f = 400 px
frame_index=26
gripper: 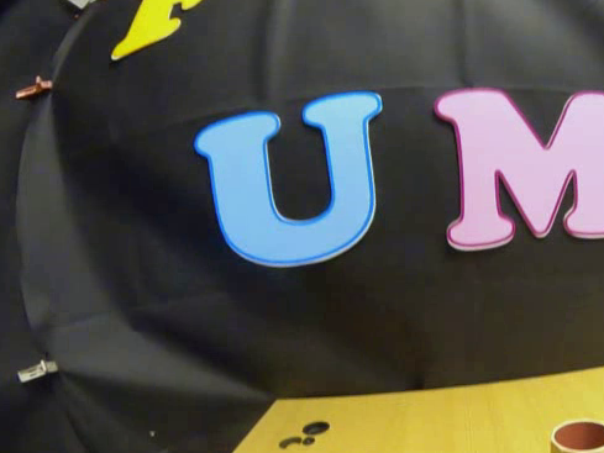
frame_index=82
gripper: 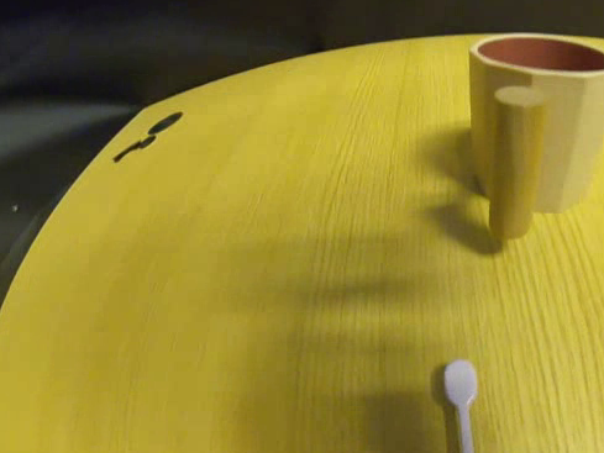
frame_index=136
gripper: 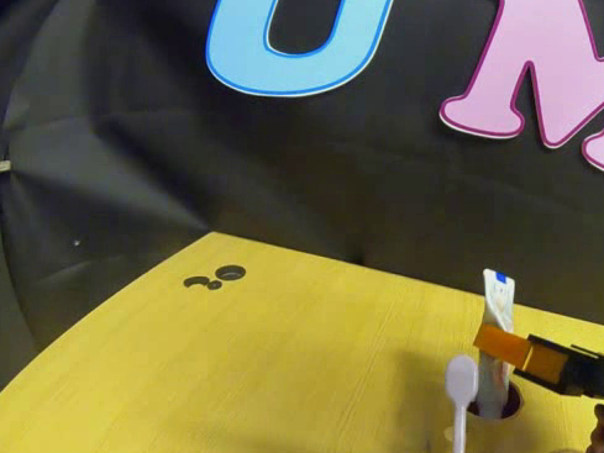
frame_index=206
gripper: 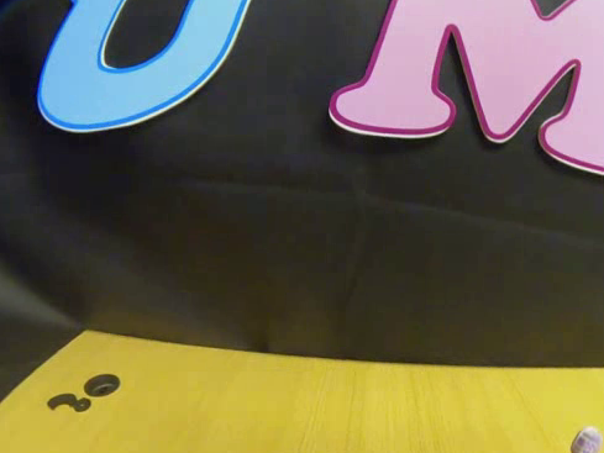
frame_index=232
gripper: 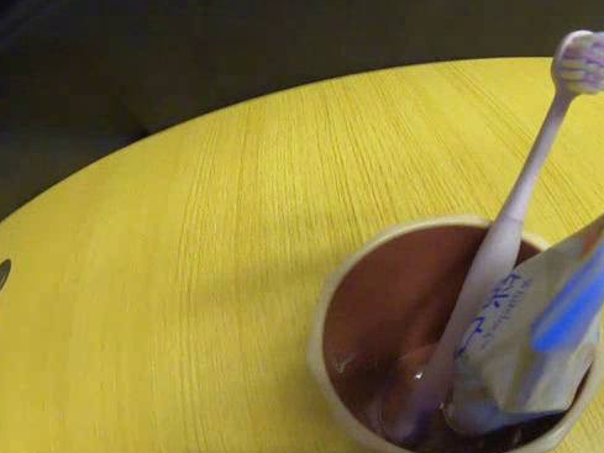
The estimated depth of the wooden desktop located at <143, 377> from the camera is 0.223 meters.
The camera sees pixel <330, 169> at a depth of 0.303 meters.
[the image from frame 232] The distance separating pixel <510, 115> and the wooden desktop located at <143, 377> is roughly 0.365 meters.
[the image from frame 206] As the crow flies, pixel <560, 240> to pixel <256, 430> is 0.418 meters.
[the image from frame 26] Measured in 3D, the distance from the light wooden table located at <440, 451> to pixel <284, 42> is 0.865 meters.
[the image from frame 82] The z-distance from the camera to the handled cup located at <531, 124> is 0.131 meters.
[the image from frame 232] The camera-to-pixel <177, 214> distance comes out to 0.318 meters.
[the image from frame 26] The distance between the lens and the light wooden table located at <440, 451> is 0.476 meters.
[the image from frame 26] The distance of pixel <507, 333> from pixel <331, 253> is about 0.366 meters.
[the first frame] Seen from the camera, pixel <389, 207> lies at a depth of 0.665 meters.
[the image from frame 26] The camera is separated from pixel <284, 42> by 0.713 meters.
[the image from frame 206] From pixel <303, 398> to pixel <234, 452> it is 0.121 meters.
